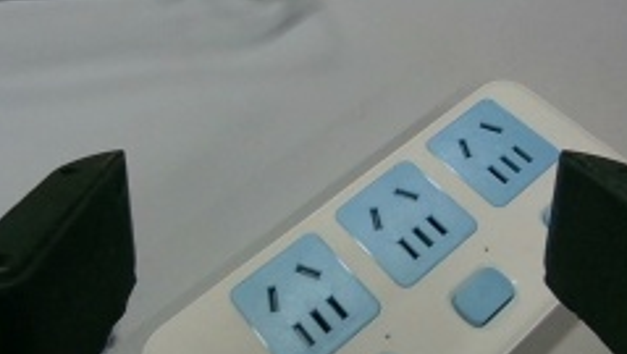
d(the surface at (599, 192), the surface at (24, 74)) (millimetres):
261
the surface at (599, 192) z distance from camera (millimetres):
87
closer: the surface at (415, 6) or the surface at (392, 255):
surface at (392, 255)
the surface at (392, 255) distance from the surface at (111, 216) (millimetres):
110
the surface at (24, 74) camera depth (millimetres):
267
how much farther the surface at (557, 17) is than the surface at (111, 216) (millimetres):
187
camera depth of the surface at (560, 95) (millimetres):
251
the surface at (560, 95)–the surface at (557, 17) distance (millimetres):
51
